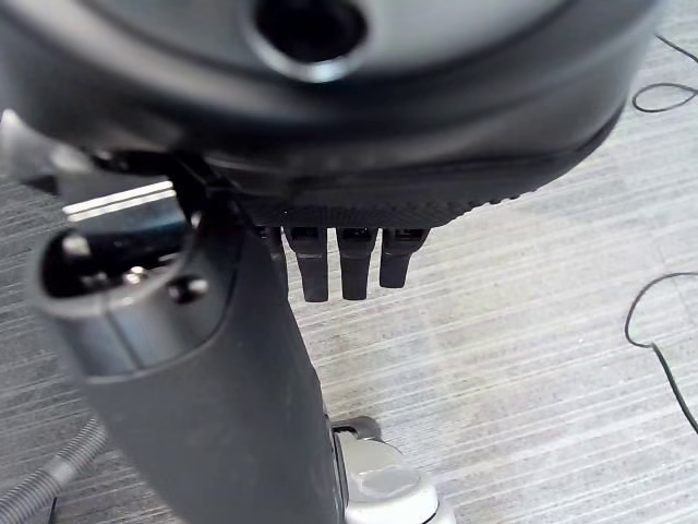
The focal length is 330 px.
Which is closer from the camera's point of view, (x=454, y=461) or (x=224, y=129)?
(x=224, y=129)

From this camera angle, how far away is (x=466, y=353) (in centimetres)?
62.9

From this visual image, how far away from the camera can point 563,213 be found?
2.228 ft

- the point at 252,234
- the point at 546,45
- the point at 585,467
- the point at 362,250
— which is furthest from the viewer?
the point at 585,467

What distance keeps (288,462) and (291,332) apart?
31mm

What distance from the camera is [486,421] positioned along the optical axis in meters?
0.607

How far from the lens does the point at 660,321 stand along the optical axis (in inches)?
25.09

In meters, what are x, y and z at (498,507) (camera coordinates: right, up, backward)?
(0.268, -0.414, -0.587)

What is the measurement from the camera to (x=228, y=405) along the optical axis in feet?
0.203

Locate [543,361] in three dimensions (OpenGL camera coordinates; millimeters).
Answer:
(370, -166, -625)

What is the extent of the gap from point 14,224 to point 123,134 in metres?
0.996

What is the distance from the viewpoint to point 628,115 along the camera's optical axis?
71.4 cm

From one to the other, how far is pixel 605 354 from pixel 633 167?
0.400 m

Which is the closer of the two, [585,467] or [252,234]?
[252,234]

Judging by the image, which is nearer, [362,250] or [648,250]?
[362,250]

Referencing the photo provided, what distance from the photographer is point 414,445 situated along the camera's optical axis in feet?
1.966

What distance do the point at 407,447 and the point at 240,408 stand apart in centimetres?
62.0

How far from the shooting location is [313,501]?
0.094m

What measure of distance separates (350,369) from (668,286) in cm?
64.8

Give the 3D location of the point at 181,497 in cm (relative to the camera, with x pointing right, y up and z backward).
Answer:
(-3.4, -4.5, -6.7)

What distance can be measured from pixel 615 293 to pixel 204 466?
0.806 meters

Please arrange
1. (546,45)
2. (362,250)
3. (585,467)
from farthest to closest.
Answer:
(585,467) → (362,250) → (546,45)

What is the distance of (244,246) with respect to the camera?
0.066 metres
